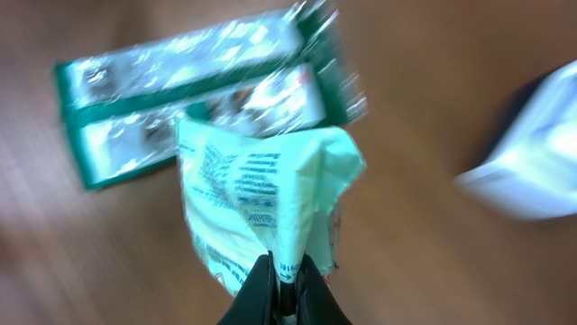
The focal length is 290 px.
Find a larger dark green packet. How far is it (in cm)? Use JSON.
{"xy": [247, 73], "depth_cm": 30.9}
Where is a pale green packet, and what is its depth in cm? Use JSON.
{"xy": [265, 184], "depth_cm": 9.0}
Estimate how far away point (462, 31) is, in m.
0.336
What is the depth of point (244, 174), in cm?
9.8
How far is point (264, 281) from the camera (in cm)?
7.4
